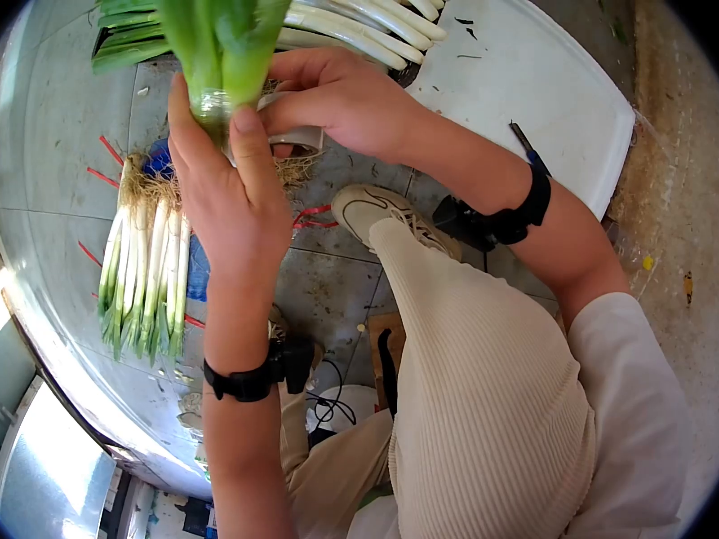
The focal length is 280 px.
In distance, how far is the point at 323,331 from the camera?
66.4cm

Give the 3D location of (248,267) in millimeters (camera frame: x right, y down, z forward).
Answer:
(-77, -2, 181)

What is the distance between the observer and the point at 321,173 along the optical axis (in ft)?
1.585

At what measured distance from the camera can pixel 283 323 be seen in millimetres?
642

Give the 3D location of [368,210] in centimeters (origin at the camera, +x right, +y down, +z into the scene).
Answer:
(1.6, -10.2, 47.1)

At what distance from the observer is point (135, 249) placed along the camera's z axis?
453 mm

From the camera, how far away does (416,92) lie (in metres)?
0.395

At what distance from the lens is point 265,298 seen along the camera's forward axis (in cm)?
20.3

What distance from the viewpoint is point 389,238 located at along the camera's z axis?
32.7 cm

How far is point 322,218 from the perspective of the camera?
0.524 m

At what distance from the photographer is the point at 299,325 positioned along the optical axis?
65.4cm

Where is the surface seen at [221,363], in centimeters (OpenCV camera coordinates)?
(-11.7, 7.9, 20.5)
